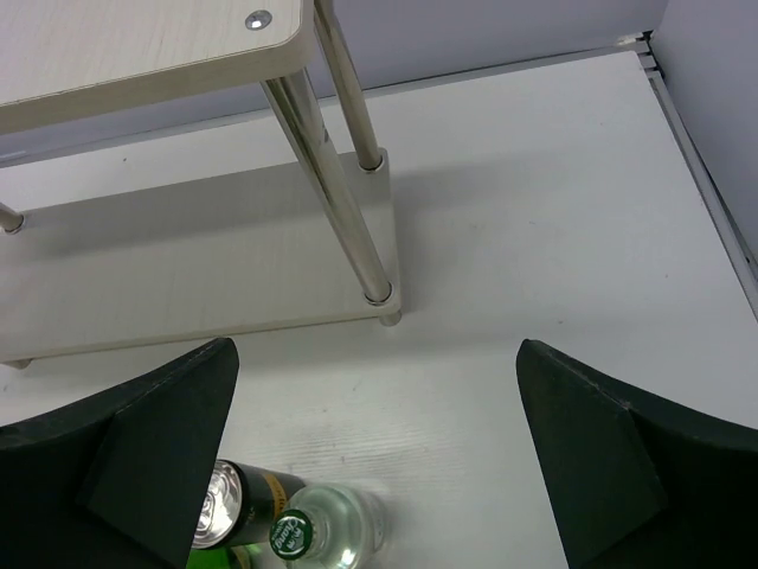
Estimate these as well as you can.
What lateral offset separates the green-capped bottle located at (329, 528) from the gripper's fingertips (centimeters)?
About 2.8 cm to the left.
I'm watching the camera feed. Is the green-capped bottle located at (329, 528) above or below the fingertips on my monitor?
In the photo, the green-capped bottle located at (329, 528) is below the fingertips.
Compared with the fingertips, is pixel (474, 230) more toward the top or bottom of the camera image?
Pixel (474, 230) is closer to the top edge than the fingertips.
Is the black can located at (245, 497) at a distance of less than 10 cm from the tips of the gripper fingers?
No.
